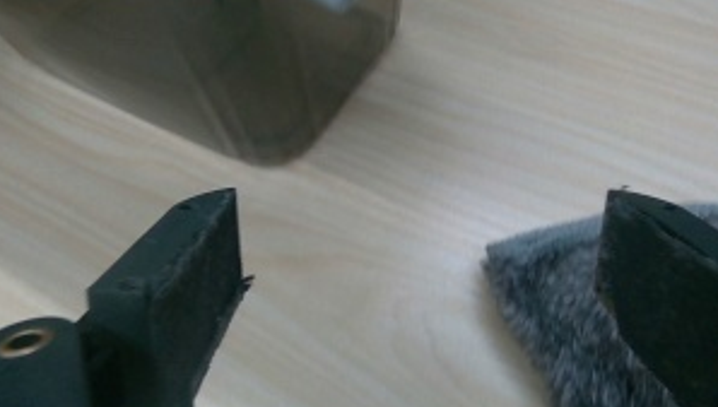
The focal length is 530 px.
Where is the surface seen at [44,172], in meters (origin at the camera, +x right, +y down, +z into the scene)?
(-0.151, -0.015, 0.254)

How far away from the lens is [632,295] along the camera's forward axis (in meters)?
0.087

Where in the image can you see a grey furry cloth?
(637, 376)

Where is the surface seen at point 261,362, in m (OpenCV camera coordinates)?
(-0.036, 0.059, 0.198)

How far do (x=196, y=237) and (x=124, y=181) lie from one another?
0.188 metres

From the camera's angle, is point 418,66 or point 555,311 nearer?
point 555,311

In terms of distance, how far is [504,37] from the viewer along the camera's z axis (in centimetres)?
28.3

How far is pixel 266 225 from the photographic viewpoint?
230mm

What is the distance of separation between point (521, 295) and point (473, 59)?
0.458ft

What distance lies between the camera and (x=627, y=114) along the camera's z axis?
0.818 feet

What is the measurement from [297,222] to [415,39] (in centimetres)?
12.8

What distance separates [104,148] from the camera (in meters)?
0.260

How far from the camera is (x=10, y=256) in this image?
0.231m

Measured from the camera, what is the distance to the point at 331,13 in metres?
0.207

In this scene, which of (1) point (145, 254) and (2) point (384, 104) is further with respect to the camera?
(2) point (384, 104)

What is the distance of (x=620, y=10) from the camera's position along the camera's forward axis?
28.9cm

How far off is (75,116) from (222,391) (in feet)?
0.553

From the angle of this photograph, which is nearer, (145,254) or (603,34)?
(145,254)
